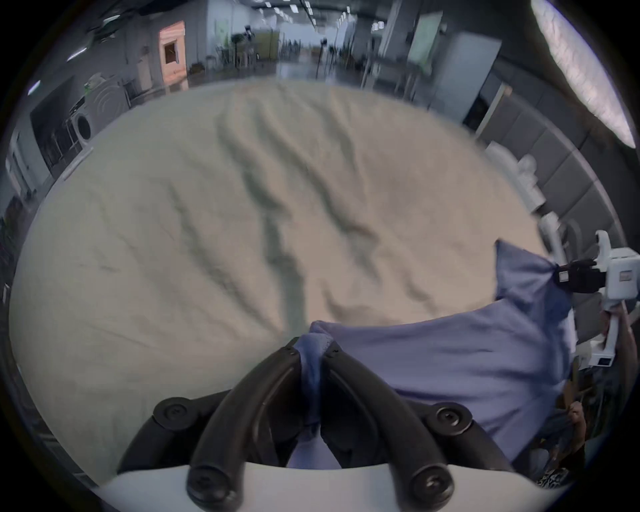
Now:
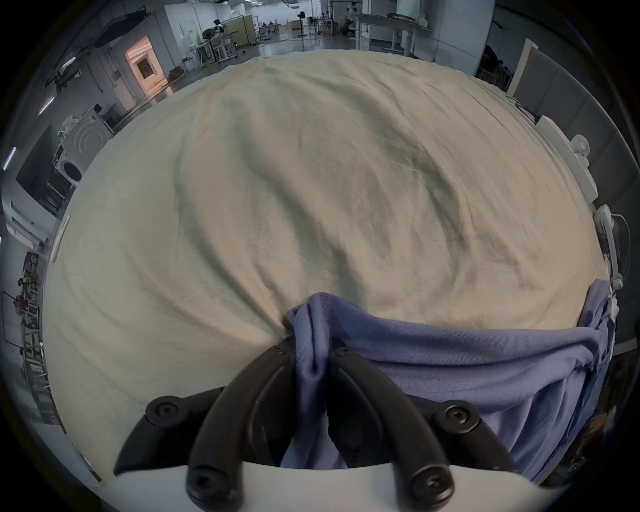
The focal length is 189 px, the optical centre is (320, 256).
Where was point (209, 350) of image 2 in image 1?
[225, 175]
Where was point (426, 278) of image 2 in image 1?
[334, 170]
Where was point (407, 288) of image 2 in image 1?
[323, 170]
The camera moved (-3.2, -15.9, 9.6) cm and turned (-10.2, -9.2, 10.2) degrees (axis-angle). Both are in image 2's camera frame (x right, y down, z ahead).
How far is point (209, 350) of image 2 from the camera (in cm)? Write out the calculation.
Match in image 1: (225, 175)
Lens distortion: too large to triangulate
Depth ≈ 8.6 cm
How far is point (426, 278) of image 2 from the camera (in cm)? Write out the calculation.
Match in image 1: (334, 170)
Lens distortion: too large to triangulate
Depth ≈ 9.5 cm
